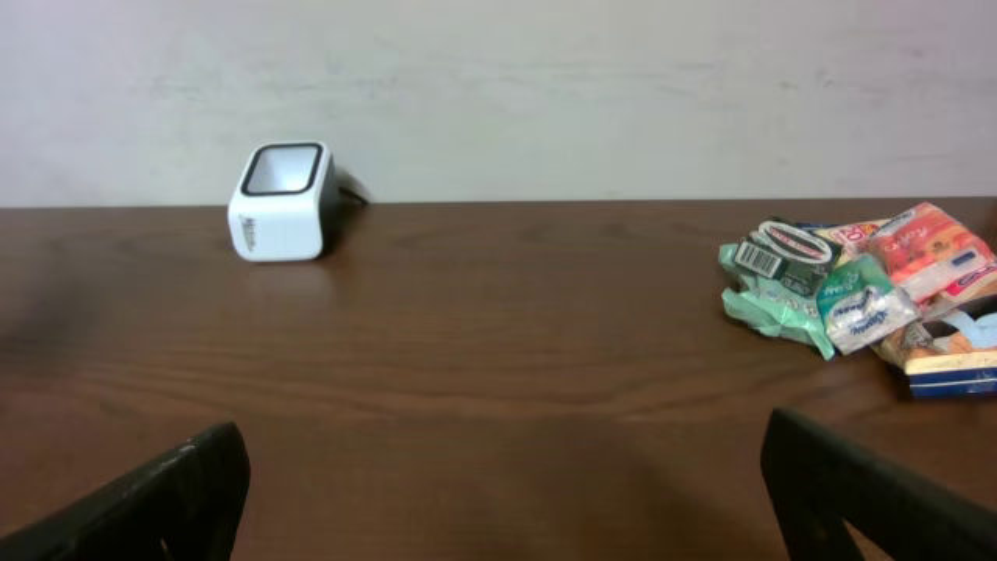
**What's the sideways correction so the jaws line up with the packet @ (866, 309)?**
Best guess: 0.260 meters to the right.

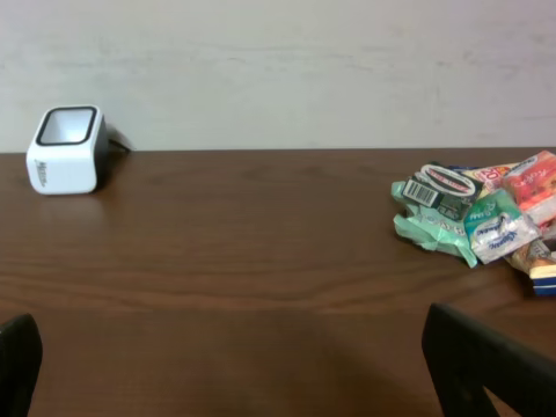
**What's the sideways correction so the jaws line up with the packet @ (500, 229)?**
Best guess: 0.261 meters to the right.

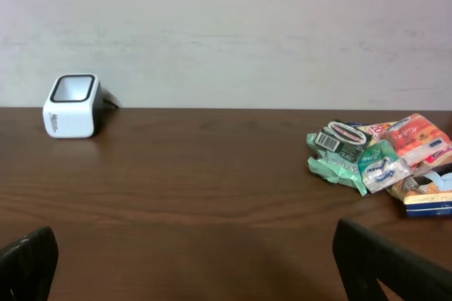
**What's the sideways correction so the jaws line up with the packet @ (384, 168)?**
Best guess: 0.256 meters to the right.

